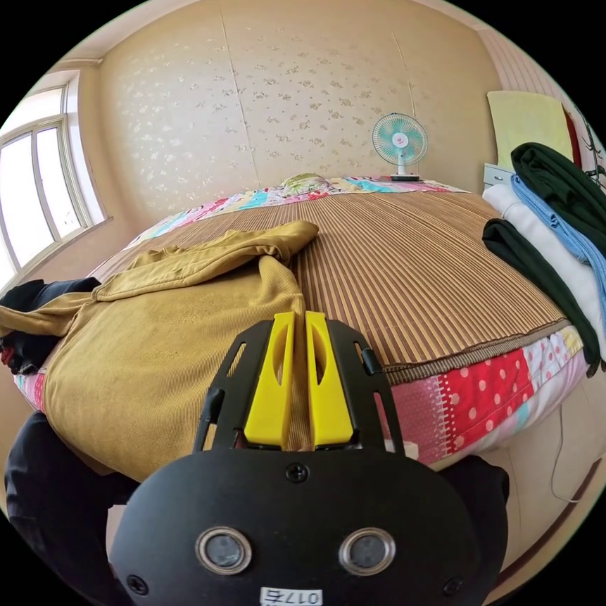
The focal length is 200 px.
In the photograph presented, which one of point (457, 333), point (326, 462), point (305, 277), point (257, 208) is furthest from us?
point (257, 208)

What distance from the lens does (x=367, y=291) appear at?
0.236 metres

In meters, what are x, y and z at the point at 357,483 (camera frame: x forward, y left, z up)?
(0.037, -0.015, -0.048)

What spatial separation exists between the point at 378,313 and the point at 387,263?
12.2 cm

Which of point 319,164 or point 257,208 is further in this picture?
point 319,164

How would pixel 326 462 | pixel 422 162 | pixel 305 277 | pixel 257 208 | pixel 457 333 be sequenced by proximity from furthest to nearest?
pixel 422 162
pixel 257 208
pixel 305 277
pixel 457 333
pixel 326 462

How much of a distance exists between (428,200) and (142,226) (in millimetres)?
2340

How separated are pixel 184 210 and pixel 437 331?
6.679ft

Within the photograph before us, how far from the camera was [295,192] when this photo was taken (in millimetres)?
1129

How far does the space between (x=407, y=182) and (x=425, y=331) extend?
1.354m

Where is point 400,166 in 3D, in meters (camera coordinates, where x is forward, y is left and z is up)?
(1.171, -0.729, 1.026)

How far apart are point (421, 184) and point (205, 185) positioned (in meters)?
1.649

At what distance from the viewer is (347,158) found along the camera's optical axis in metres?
1.319

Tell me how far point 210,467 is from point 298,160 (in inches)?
69.15

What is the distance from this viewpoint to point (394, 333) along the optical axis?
6.94 inches

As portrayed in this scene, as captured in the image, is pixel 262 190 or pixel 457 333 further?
pixel 262 190

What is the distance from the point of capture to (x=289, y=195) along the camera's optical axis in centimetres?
113.1

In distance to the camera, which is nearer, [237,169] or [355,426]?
[355,426]

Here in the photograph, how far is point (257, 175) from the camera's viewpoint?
141.1cm

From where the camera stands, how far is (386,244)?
34.4 centimetres

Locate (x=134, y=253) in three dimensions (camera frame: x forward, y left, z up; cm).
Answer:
(73.3, 82.5, 26.6)

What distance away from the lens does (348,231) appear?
0.429m

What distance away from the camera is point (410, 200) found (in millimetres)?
649
